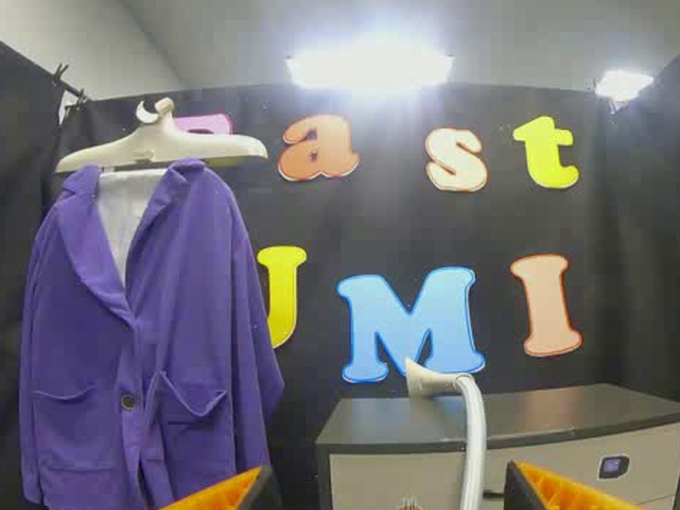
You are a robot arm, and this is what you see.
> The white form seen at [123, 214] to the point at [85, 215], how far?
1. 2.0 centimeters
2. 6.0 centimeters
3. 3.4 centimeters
2
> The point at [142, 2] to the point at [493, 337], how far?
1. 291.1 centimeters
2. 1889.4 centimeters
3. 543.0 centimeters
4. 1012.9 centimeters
1
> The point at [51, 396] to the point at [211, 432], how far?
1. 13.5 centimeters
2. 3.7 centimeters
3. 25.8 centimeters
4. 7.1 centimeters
3
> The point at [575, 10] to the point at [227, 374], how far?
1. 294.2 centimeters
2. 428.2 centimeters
1
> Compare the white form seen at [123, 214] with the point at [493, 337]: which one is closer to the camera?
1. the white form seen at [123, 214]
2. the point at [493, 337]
1
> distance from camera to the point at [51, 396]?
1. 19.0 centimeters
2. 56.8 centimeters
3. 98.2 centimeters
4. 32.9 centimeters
2
